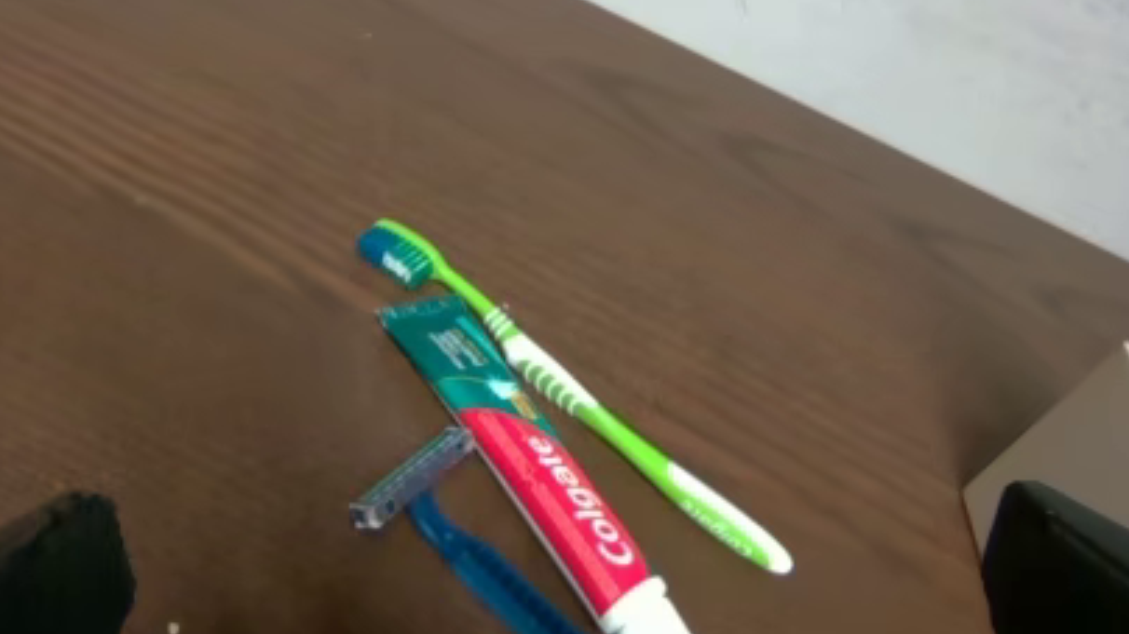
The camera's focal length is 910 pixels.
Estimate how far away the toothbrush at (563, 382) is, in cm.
31.1
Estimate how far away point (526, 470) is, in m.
0.27
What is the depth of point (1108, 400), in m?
0.31
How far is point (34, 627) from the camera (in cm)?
8.0
